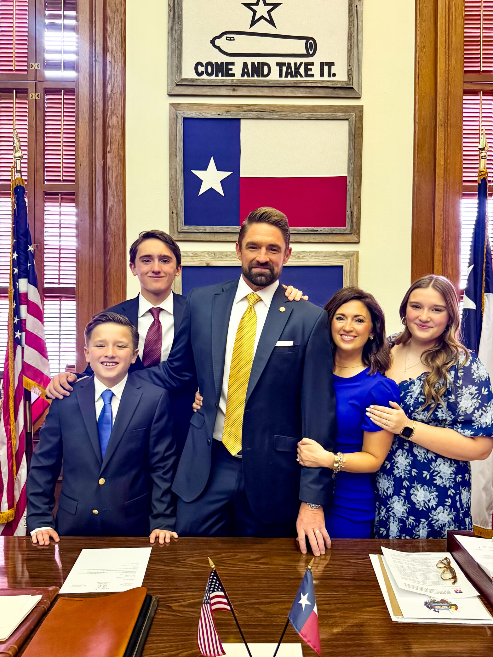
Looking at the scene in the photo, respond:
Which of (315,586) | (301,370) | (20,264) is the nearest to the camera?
(315,586)

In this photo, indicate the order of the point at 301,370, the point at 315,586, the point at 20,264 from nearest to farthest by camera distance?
the point at 315,586, the point at 301,370, the point at 20,264

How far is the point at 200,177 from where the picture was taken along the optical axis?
128 inches

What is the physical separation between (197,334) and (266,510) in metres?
0.71

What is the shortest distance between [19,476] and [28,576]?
1.41m

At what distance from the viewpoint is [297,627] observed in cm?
109

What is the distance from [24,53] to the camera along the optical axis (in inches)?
136

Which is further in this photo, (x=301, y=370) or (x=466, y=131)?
(x=466, y=131)

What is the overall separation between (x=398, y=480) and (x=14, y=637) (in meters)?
1.40

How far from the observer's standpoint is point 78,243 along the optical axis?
3.38 m

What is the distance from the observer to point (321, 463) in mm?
1877

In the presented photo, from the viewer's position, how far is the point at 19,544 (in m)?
1.82

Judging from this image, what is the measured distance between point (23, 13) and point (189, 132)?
140cm

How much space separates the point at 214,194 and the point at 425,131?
1.35 meters

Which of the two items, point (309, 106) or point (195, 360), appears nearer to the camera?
point (195, 360)

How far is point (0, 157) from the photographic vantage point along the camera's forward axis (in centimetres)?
351

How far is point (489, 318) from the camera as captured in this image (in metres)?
3.00

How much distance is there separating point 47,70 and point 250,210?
1.60 meters

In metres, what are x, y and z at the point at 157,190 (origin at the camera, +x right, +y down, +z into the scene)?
(-0.54, -0.85, 3.27)

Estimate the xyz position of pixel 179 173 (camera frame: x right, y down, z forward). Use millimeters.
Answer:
(-405, -945, 3248)

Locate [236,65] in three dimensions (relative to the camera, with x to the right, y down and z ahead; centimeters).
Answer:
(-6, -159, 320)

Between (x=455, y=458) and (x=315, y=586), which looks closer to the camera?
(x=315, y=586)

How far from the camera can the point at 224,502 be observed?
2.04 metres
